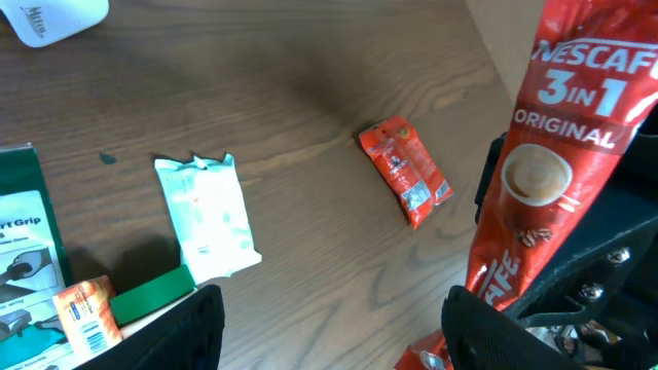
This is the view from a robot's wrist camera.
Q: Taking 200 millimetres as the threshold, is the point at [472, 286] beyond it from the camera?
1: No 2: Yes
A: 1
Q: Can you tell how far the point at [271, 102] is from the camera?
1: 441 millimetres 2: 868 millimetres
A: 1
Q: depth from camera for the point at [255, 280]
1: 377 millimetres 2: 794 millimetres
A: 1
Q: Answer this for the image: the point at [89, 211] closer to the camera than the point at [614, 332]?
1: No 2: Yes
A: 1
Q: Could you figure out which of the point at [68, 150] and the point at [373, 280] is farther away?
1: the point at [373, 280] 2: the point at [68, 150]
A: 1
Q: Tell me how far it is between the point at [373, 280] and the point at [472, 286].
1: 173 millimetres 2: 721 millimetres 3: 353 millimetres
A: 3
